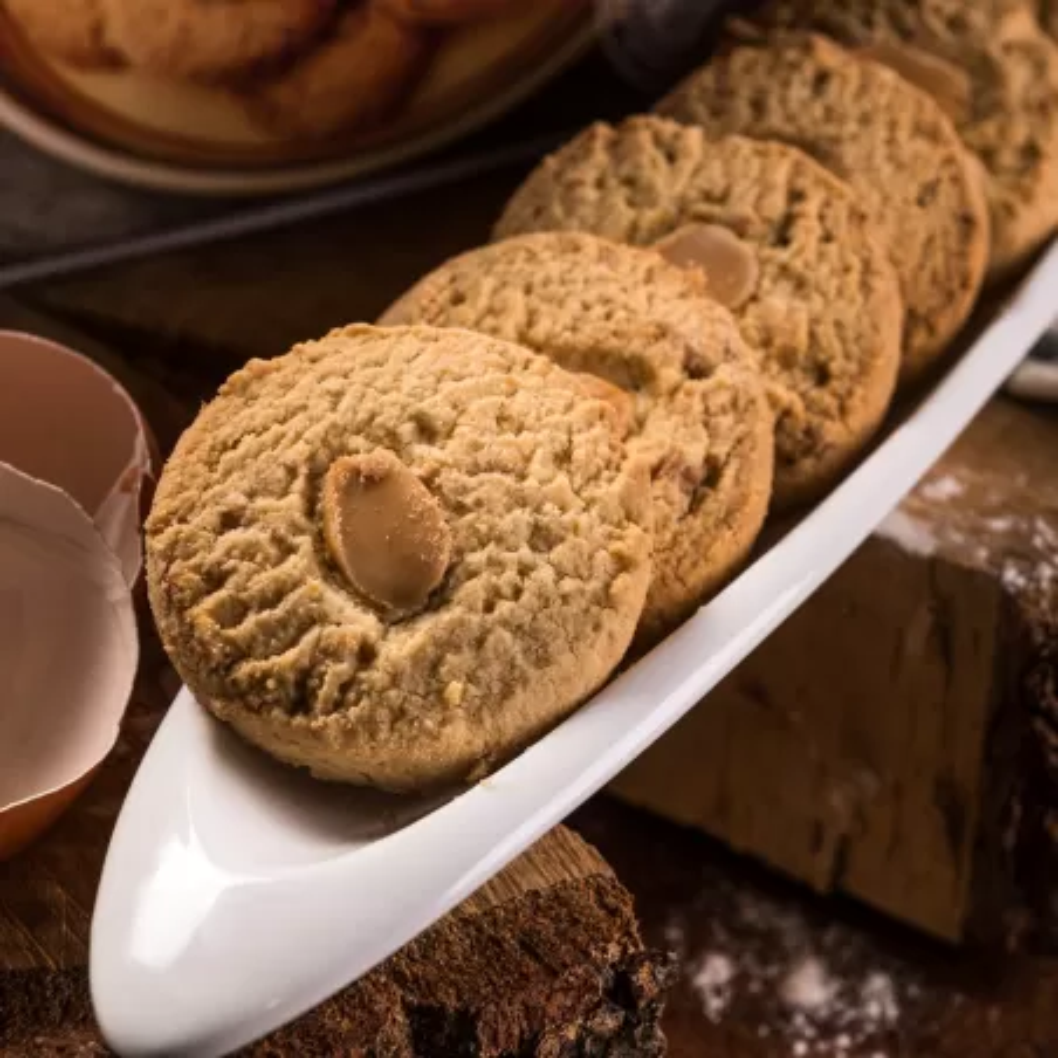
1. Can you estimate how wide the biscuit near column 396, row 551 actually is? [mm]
64 mm
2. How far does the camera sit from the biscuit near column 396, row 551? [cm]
30.0 cm
